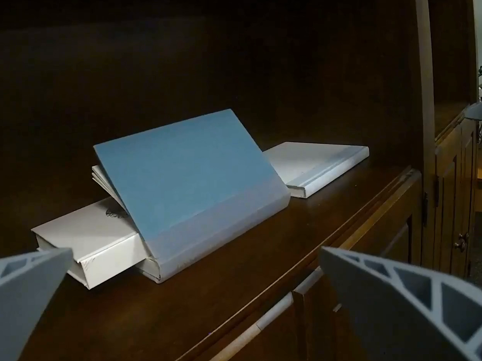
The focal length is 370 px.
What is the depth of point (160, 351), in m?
0.308
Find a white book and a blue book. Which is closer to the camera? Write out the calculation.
White book: at (305, 167), depth ≈ 65.4 cm
Blue book: at (196, 183), depth ≈ 47.7 cm
Comparison: 47.7 < 65.4
Closer: blue book
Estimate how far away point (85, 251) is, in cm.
39.5
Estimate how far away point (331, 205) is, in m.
0.537
